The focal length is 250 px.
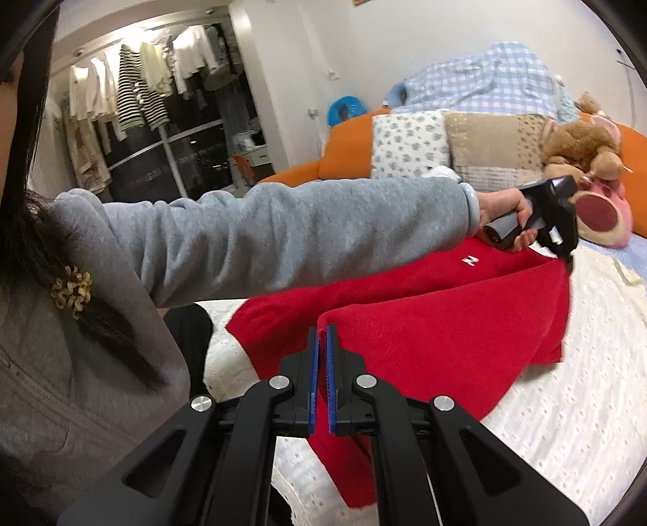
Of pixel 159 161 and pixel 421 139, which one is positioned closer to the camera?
pixel 421 139

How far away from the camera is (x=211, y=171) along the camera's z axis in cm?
271.9

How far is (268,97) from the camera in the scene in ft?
4.75

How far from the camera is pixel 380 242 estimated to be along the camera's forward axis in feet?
0.81

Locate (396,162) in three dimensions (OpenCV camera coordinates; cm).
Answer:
(28.9, -43.1, 90.5)

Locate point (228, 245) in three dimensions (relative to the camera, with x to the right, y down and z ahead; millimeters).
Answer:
(-86, -21, 210)

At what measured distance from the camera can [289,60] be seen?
1369 mm

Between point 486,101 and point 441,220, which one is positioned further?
point 486,101

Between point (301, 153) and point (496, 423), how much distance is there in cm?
190.6

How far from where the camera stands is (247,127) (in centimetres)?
265.3

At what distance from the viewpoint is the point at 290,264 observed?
237mm

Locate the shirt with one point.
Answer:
(445,323)

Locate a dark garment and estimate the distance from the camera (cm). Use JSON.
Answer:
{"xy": [190, 327], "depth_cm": 46.2}

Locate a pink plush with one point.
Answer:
[602, 214]

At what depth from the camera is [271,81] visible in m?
1.39

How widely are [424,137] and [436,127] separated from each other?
6.4 cm

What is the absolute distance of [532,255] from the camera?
1.281ft

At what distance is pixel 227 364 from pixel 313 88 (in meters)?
1.97

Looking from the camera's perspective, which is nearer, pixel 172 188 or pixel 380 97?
pixel 380 97

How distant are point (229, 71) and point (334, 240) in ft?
8.69
